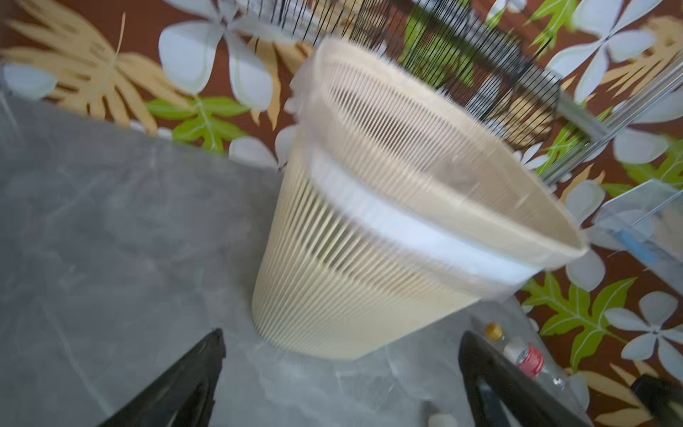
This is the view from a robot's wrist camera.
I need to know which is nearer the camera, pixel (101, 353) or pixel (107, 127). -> pixel (101, 353)
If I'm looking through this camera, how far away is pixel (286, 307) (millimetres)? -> 253
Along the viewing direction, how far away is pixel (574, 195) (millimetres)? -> 655
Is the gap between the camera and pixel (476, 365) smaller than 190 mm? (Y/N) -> Y
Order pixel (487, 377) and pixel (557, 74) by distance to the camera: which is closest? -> pixel (487, 377)
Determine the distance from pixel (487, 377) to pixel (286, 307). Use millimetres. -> 209
